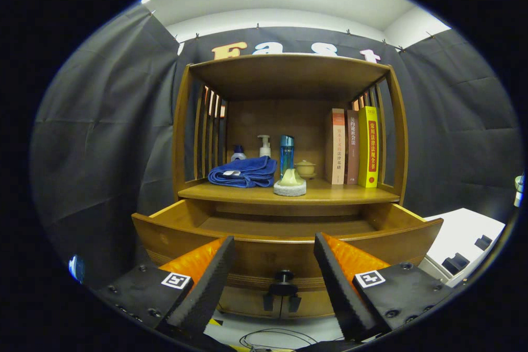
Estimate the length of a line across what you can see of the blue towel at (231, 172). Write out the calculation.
True span ~ 19.4 cm
Edge pixels: (208, 174), (274, 170)
Span in the image = sqrt((274 - 208)**2 + (174 - 170)**2) = 66 px
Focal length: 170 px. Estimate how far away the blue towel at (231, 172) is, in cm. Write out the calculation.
Distance from the camera = focal length * true span / span in the image = 170 * 19.4 / 66 = 50.0 cm
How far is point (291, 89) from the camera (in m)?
0.564
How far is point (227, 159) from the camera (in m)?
0.721
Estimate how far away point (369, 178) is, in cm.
44.6
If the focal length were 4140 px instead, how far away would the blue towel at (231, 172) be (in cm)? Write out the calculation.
Distance from the camera = focal length * true span / span in the image = 4140 * 19.4 / 66 = 1216.9 cm
